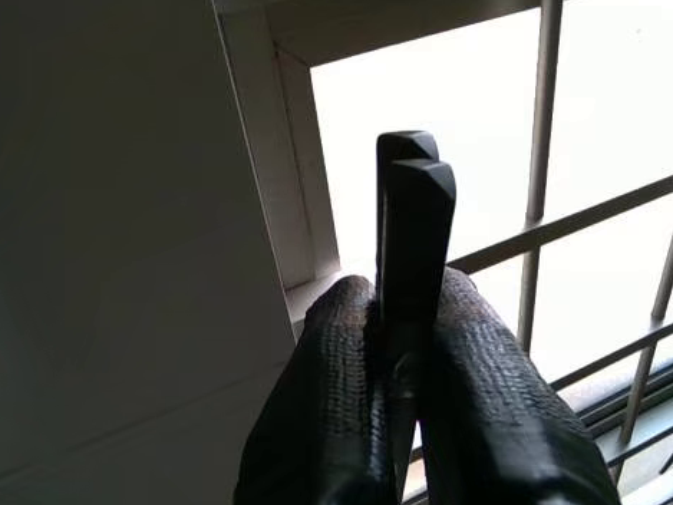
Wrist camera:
Q: Quick one: the chopsticks at 412,221 nearer the lens than the surface at 81,389?
a: No
b: Yes
A: b: Yes
Q: From where this photo was taken, how far away is the surface at 106,99?
a: 1.8 in
b: 15.3 in
c: 7.5 in
d: 3.7 in
A: c: 7.5 in
Q: need distance the chopsticks at 412,221 to the surface at 204,398
a: 9.4 in
b: 18.3 in
c: 35.7 in
A: a: 9.4 in
Q: Which is at less depth: the surface at 204,398 or the surface at 10,380?
a: the surface at 204,398
b: the surface at 10,380
A: b: the surface at 10,380
Q: Tell me which of the surface at 303,63 and the surface at 58,75 sits nearer to the lens.
a: the surface at 303,63
b: the surface at 58,75
A: b: the surface at 58,75
